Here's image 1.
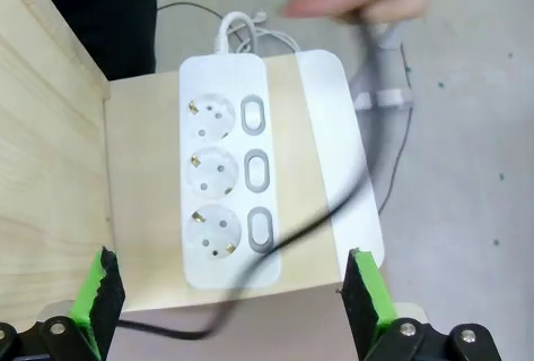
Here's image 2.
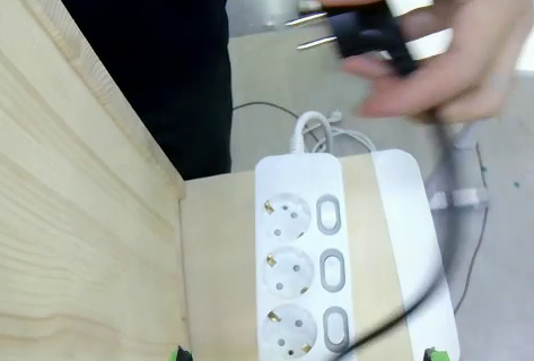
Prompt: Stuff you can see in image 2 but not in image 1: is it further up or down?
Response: up

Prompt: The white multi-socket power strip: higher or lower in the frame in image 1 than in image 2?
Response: higher

